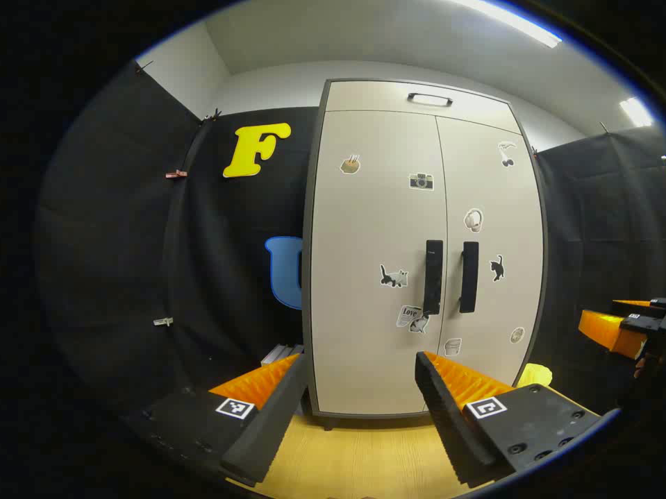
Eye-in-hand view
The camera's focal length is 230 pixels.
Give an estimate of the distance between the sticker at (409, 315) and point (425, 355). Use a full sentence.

Taking depth into account, the sticker at (409, 315) and point (425, 355) are 276 mm apart.

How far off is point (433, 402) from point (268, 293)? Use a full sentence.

The segment joining point (268, 293) and point (433, 402) has a length of 839 mm.

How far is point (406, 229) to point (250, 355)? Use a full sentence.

A straight line from point (406, 229) to point (250, 355) would be 915 mm long.

